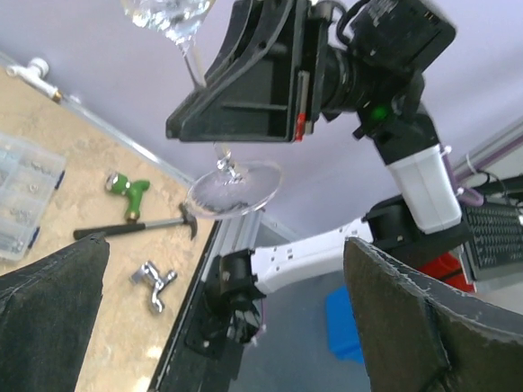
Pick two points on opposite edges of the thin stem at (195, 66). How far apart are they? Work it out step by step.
Actual span ≈ 3.2 cm
Edge pixels: (185, 41), (204, 88)
Span in pixels = sqrt((204 - 185)^2 + (88 - 41)^2) = 51 px
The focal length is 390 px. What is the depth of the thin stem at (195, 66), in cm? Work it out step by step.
Distance = focal length * actual span / span in pixels = 390 * 3.2 / 51 = 24.5 cm
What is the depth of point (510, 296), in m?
2.518
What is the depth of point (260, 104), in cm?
26.1
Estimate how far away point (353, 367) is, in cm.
83.3
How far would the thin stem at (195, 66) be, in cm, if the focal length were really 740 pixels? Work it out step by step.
Distance = focal length * actual span / span in pixels = 740 * 3.2 / 51 = 46.4 cm
